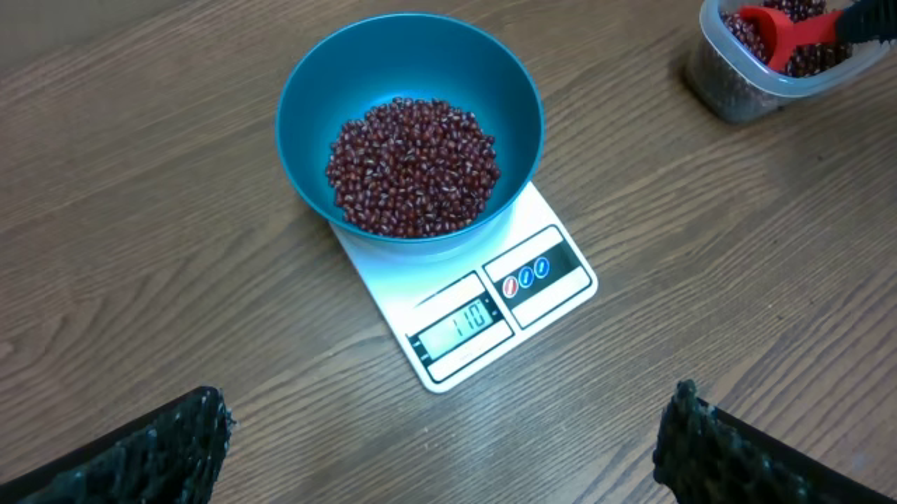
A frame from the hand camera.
**Is the red scoop at <786, 35> within a radius of 20 cm around the gripper fingertips?**
No

**Is the white scale at <471, 293> within a radius of 50 cm around the gripper fingertips?**
Yes

**Is the round blue bowl at <412, 55> within a radius of 40 cm around the gripper fingertips?**
Yes

